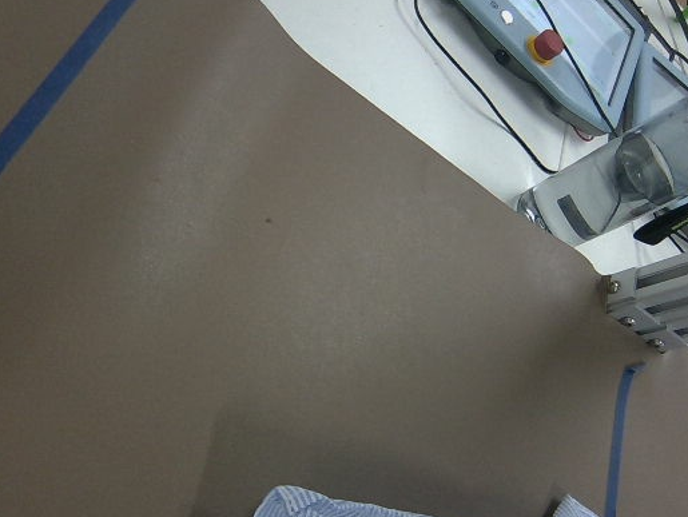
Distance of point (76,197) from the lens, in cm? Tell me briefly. In this image, the depth of point (76,197) is roughly 27.3 cm.
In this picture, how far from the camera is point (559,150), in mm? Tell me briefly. Along the camera's viewing axis, point (559,150) is 682 mm out.
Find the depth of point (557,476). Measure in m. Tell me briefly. Point (557,476) lies at roughly 0.380 m from the camera.
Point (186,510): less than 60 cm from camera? Yes
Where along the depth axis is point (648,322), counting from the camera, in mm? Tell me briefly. The distance between the lens and point (648,322) is 444 mm.
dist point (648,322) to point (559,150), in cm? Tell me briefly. The real-world distance between point (648,322) and point (559,150) is approximately 28.8 cm.
